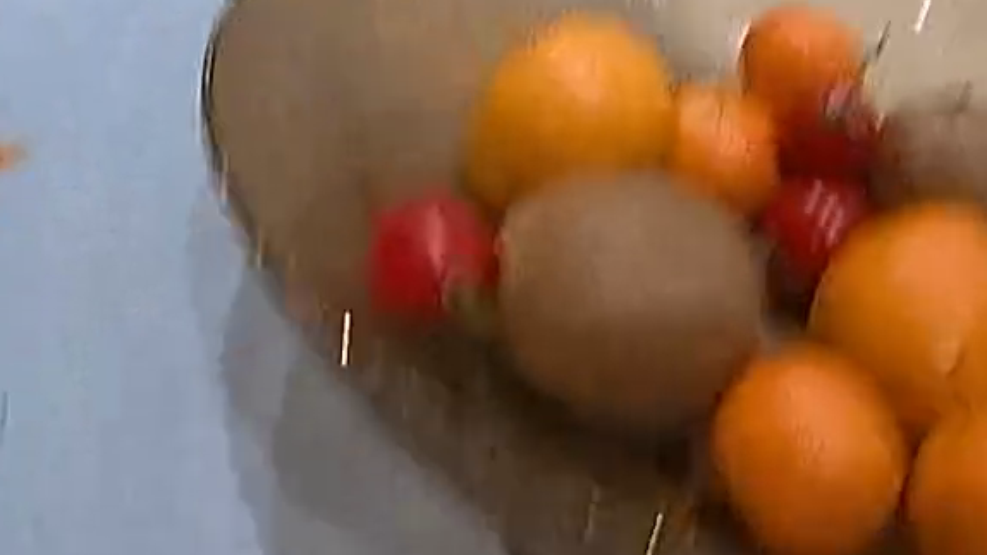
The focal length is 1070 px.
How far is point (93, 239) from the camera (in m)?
0.278
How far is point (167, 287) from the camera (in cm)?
26.6
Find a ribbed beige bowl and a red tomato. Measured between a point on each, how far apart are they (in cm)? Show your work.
Ribbed beige bowl: pixel (344, 74), depth ≈ 25.7 cm
Red tomato: pixel (430, 253), depth ≈ 21.8 cm
Offset across the image ≈ 5.3 cm
Depth offset = 25.7 - 21.8 = 3.9 cm
Distance = √(offset across the image² + depth offset²) = √(5.3² + 3.9²) = 6.6 cm
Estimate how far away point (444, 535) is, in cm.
21.6
